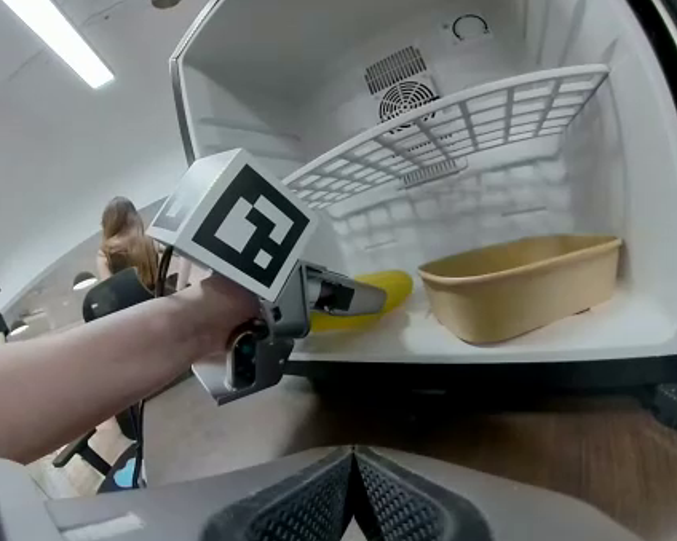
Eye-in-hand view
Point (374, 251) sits 15.7 in from the camera.
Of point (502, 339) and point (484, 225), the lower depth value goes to point (502, 339).
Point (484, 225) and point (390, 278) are 5.9 in apart.
